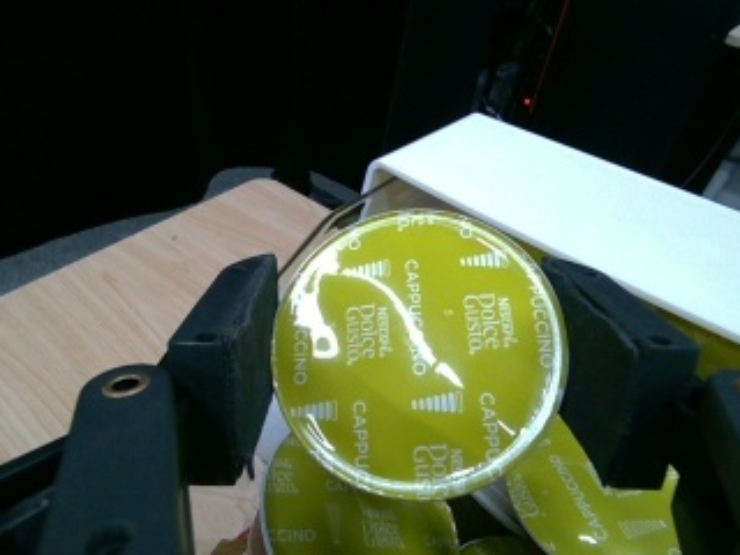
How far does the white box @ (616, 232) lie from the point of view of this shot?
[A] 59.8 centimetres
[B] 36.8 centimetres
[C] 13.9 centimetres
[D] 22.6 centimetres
C
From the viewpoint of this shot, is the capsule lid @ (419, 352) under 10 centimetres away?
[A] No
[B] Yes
B
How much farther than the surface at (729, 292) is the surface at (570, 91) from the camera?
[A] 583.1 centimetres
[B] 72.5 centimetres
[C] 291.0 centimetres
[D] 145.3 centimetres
D
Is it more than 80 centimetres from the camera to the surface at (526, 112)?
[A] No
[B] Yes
B
